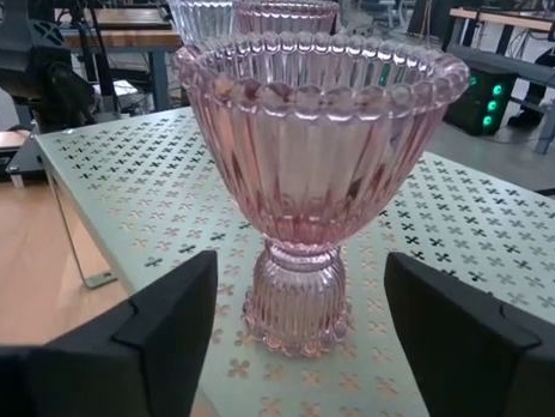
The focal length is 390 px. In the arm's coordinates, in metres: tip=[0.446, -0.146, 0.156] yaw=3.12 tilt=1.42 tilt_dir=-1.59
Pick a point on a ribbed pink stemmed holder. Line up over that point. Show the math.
Ribbed pink stemmed holder: pixel (278, 14)
Going straight down, the gripper lands at: (307, 269)
Offset right in the image ≈ -0.008 m
Offset up in the image ≈ 0.172 m
Image right, in the arm's axes = (cos(yaw), sin(yaw)) = (cos(3.12), sin(3.12)) = (-1.000, 0.022)
Image up, in the arm's axes = (-sin(yaw), cos(yaw)) = (-0.022, -1.000)
Move = offset right × image right + offset up × image up = -0.008 × (-1.000, 0.022) + 0.172 × (-0.022, -1.000) = (0.004, -0.172) m
Goal = tip + move = (0.446, -0.146) + (0.004, -0.172) = (0.450, -0.318) m
Distance to move = √(0.004² + (-0.172)²) = 0.172 m
Lined up already (within 0.02 m)? 0.172 ≥ 0.02, so no
